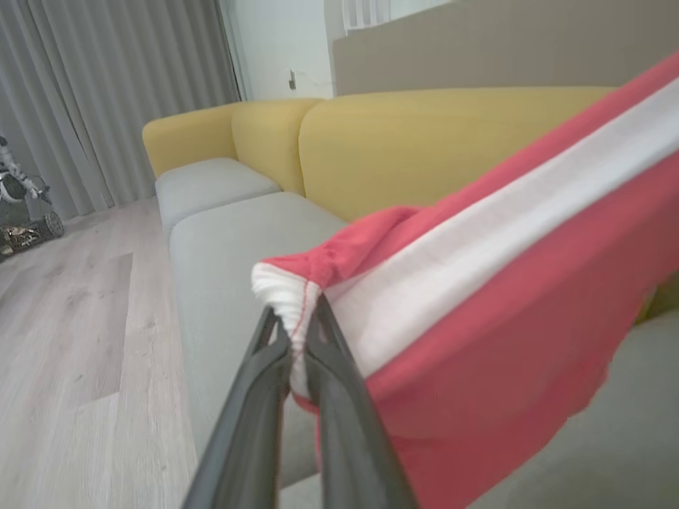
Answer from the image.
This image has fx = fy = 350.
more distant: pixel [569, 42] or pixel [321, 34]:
Pixel [321, 34].
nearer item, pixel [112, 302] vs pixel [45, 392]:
Pixel [45, 392].
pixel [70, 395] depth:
991 millimeters.
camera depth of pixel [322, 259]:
101 millimeters.
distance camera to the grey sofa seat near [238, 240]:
1009 millimeters.
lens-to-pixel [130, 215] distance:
2723 millimeters.
